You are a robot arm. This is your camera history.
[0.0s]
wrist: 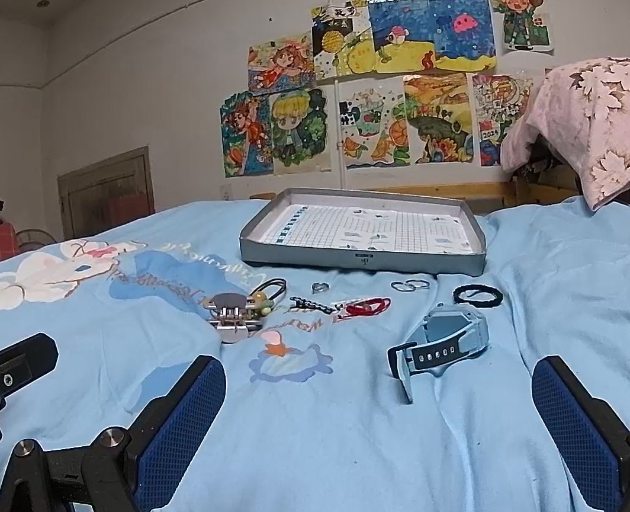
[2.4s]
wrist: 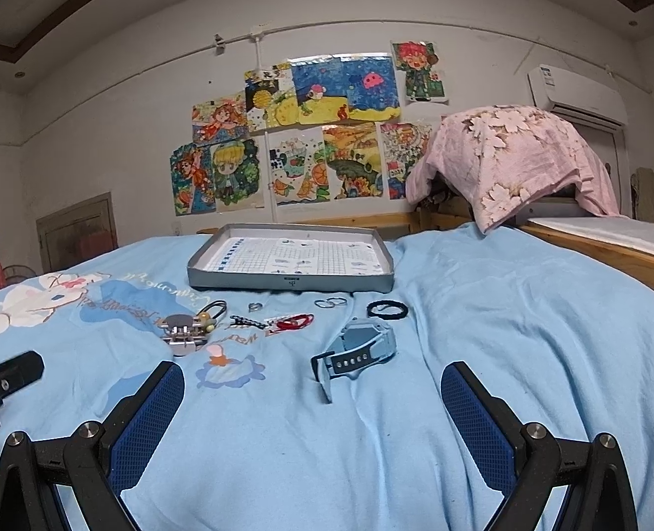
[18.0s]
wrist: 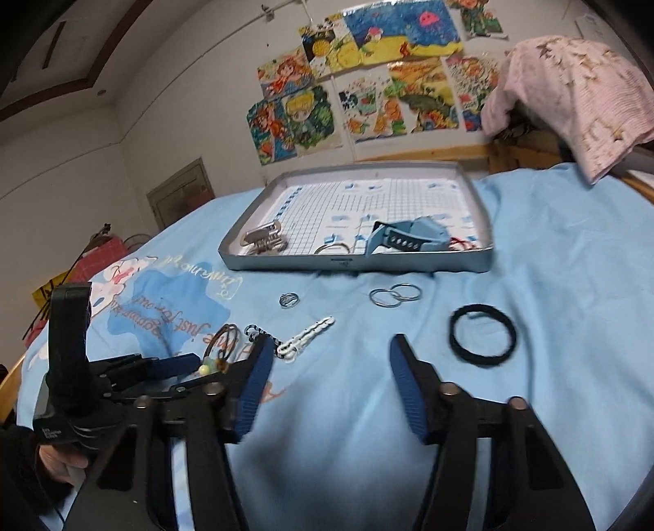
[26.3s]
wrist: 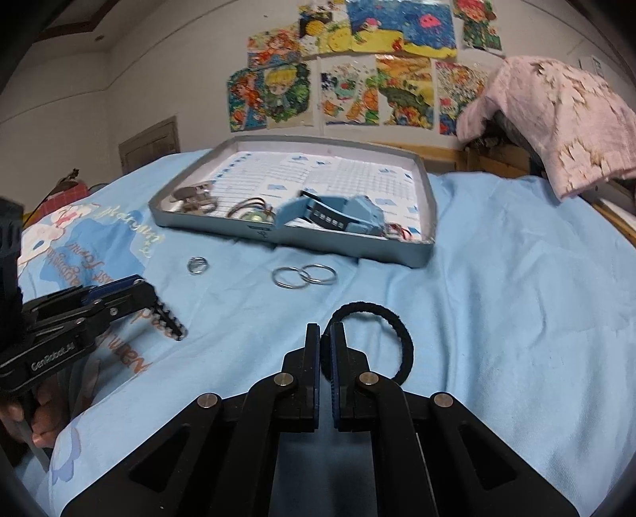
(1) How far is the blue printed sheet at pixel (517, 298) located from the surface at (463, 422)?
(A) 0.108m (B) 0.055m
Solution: A
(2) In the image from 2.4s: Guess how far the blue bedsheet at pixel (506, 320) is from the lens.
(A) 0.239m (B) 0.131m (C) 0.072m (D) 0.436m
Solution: A
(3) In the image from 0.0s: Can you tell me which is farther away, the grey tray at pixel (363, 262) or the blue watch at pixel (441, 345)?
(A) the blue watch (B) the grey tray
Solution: B
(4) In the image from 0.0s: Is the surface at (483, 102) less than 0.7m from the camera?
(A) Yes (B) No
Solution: B
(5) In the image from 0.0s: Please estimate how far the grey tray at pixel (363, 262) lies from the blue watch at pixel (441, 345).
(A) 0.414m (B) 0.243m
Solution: B
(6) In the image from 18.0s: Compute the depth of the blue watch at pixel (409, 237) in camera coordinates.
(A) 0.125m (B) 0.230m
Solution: B
